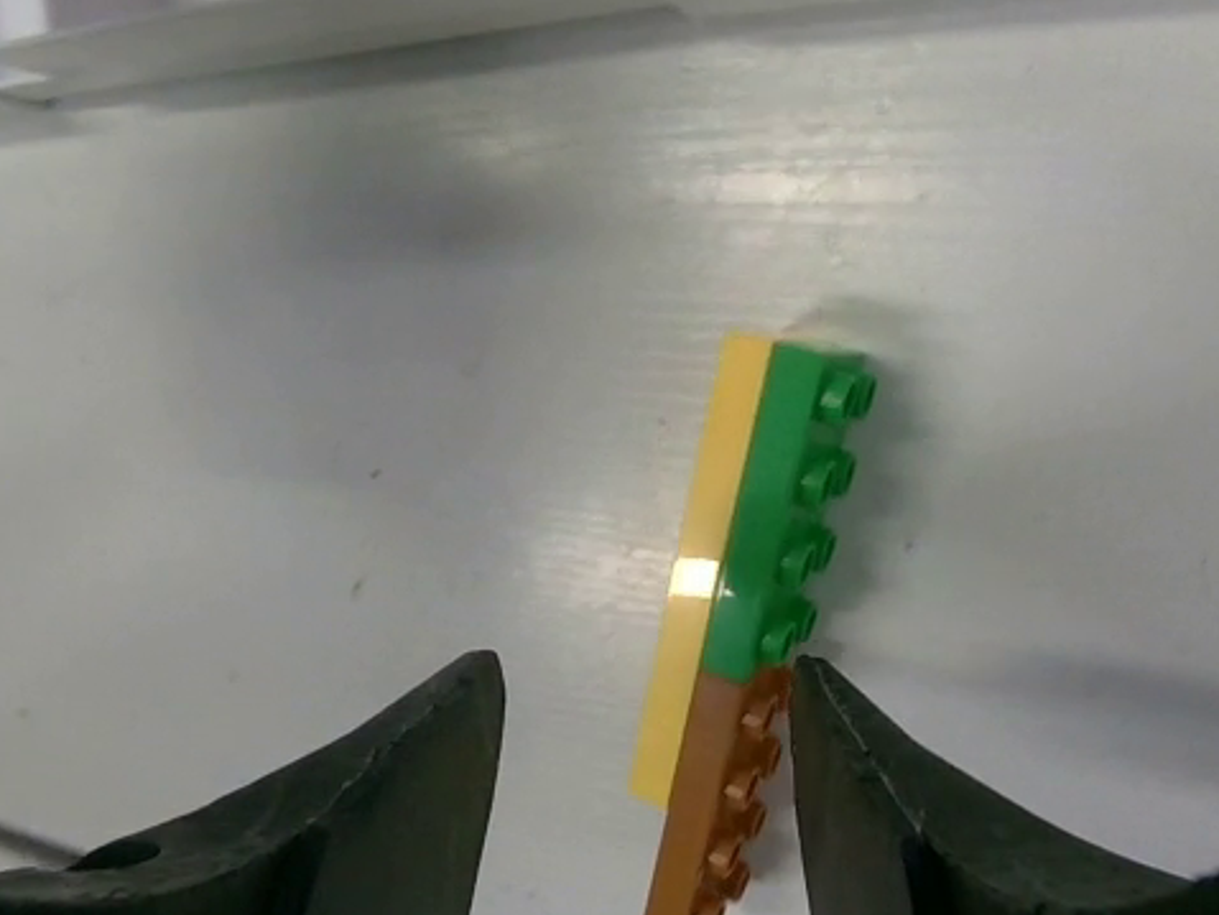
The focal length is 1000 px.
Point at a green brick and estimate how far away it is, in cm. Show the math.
Location: (779, 541)
Edge pixels: (746, 681), (828, 352)
Span in pixels = √((828 − 746)² + (681 − 352)²) = 339 px
Actual span ≈ 6.4 cm
Depth = focal length × actual span / span in pixels = 1000 × 6.4 / 339 = 18.9 cm
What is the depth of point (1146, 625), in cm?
19.0
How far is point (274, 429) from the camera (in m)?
0.269
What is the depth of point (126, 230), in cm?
27.9
